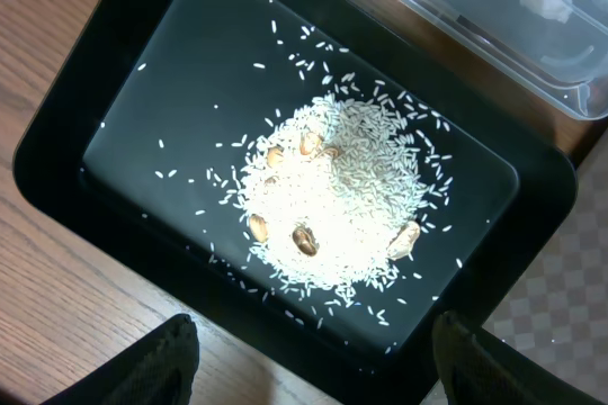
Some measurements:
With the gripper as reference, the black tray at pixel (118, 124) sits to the left.
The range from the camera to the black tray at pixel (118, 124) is 9 in.
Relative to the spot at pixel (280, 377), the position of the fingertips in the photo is higher.
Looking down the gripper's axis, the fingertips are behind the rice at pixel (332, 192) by 6 in.
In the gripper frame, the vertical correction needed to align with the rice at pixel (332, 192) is 1 in down.
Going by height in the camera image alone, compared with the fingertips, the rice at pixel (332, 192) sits higher.
